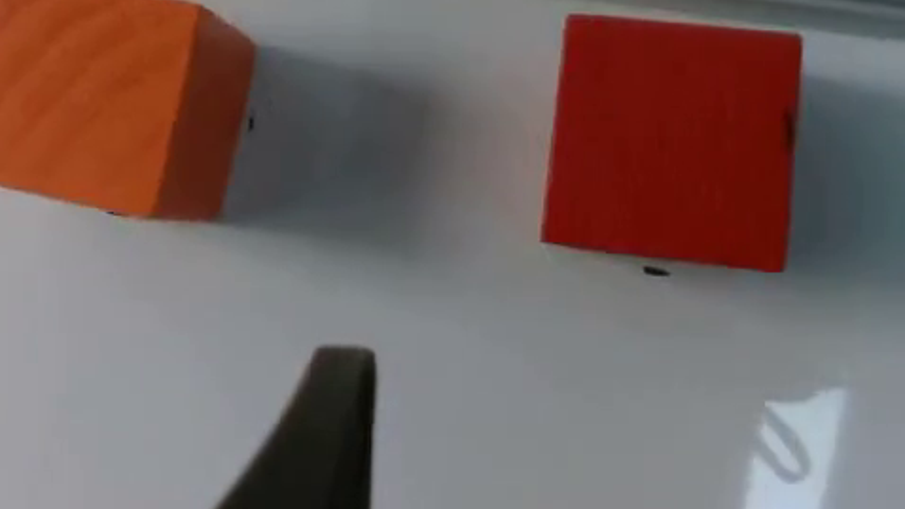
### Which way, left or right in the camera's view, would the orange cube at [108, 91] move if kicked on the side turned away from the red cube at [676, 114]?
right

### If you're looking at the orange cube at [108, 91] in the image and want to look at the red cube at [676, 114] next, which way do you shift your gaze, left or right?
right

